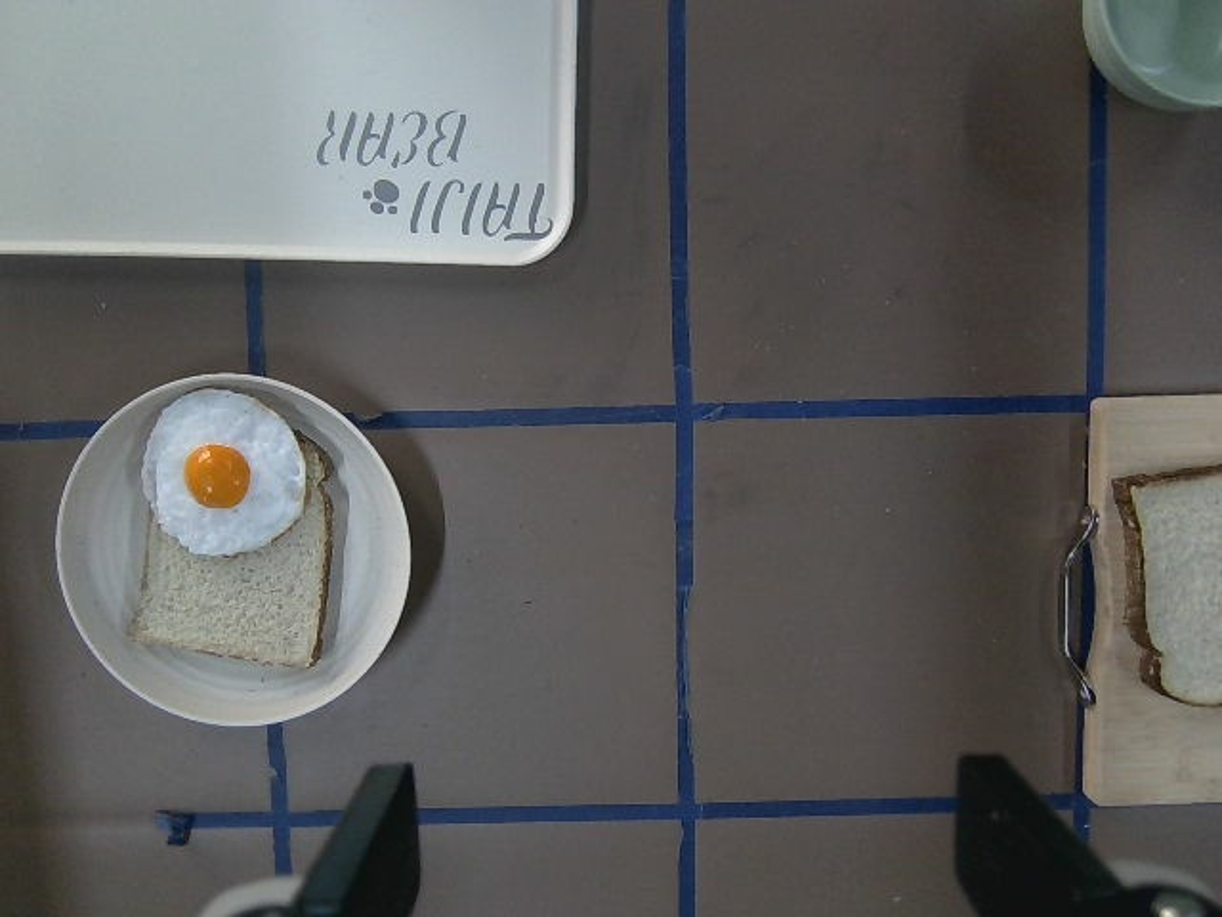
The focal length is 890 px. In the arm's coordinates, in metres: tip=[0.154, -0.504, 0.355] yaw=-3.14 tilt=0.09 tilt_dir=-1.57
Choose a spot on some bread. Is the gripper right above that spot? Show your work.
Bread: at (1173, 507)
Spot straight below the gripper: (638, 544)
Offset right in the image ≈ 0.296 m
Offset up in the image ≈ 0.018 m
Image right, in the arm's axes = (cos(yaw), sin(yaw)) = (cos(-3.14), sin(-3.14)) = (-1.000, -0.002)
Image up, in the arm's axes = (-sin(yaw), cos(yaw)) = (0.002, -1.000)
Move = offset right × image right + offset up × image up = 0.296 × (-1.000, -0.002) + 0.018 × (0.002, -1.000) = (-0.296, -0.019) m
Goal = tip + move = (0.154, -0.504) + (-0.296, -0.019) = (-0.142, -0.523) m
Distance to move = √((-0.296)² + (-0.019)²) = 0.297 m
Lined up (within 0.02 m)? 0.297 ≥ 0.02, so no
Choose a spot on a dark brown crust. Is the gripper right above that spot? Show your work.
Dark brown crust: at (1121, 488)
Spot straight below the gripper: (638, 544)
Offset right in the image ≈ 0.268 m
Offset up in the image ≈ 0.029 m
Image right, in the arm's axes = (cos(yaw), sin(yaw)) = (cos(-3.14), sin(-3.14)) = (-1.000, -0.002)
Image up, in the arm's axes = (-sin(yaw), cos(yaw)) = (0.002, -1.000)
Move = offset right × image right + offset up × image up = 0.268 × (-1.000, -0.002) + 0.029 × (0.002, -1.000) = (-0.268, -0.030) m
Goal = tip + move = (0.154, -0.504) + (-0.268, -0.030) = (-0.114, -0.534) m
Distance to move = √((-0.268)² + (-0.030)²) = 0.270 m
Lined up (within 0.02 m)? 0.270 ≥ 0.02, so no
